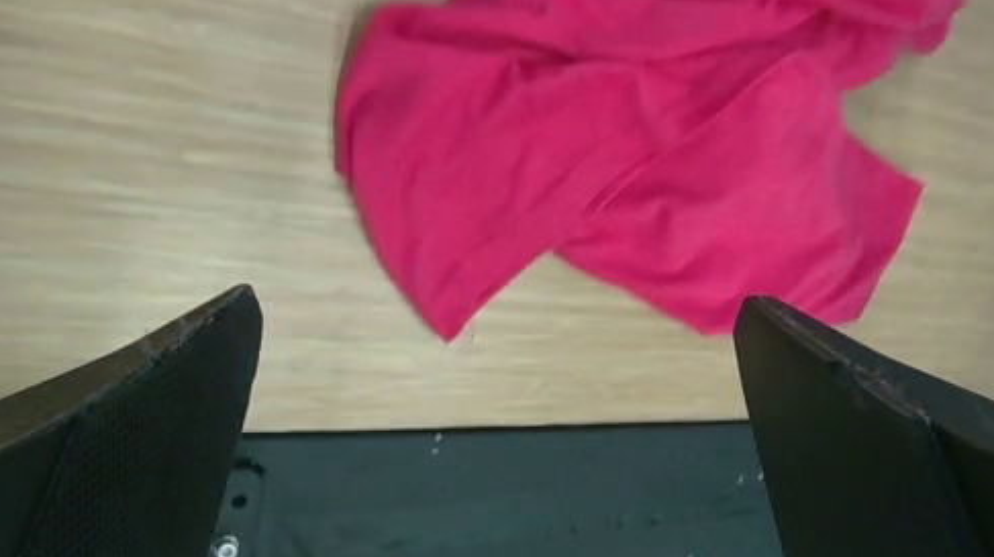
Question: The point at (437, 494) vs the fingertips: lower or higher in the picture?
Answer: lower

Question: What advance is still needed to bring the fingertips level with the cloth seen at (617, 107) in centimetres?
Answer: 20.8

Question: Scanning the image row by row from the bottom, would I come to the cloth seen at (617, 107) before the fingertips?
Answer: no

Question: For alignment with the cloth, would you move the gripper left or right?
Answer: right

